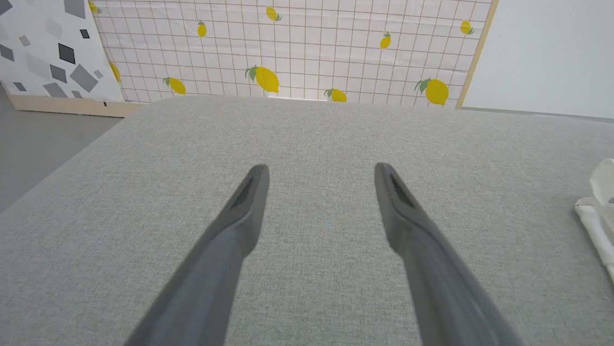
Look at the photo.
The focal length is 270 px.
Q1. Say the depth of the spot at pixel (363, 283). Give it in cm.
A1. Approx. 19.9 centimetres.

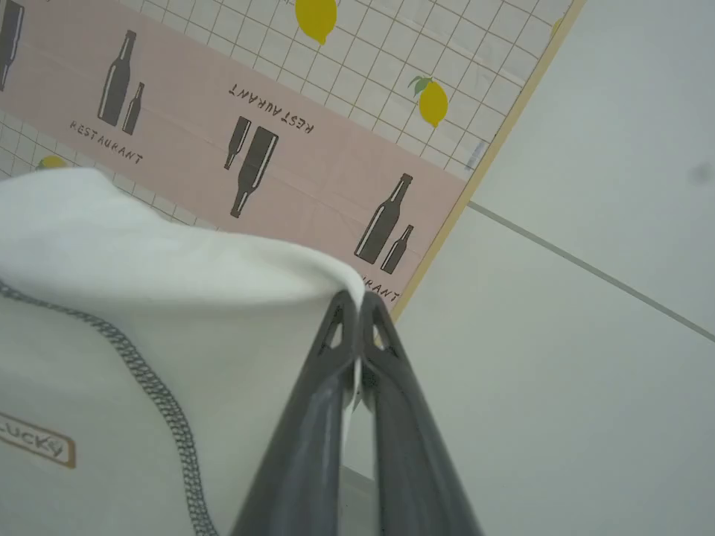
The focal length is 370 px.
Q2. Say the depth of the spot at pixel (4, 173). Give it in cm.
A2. Approx. 71.7 centimetres.

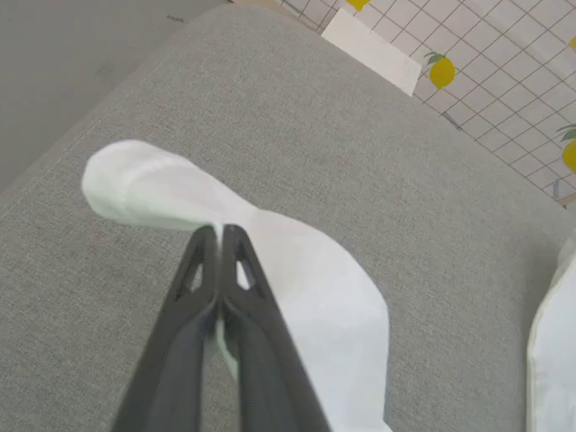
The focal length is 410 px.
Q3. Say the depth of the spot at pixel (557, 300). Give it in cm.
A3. Approx. 37.8 centimetres.

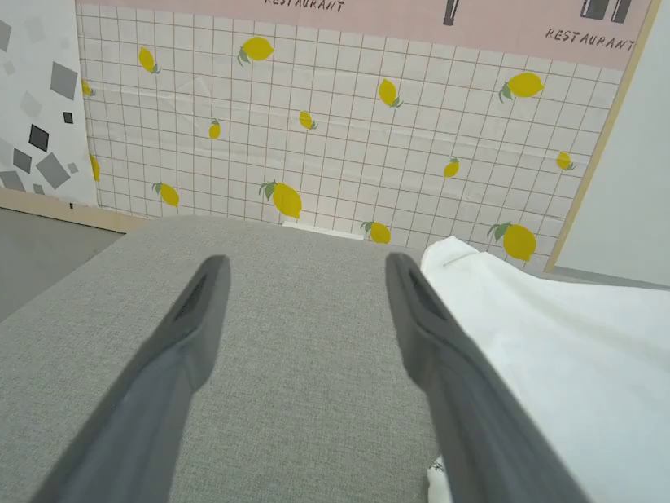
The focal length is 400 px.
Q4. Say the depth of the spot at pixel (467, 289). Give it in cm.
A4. Approx. 40.9 centimetres.

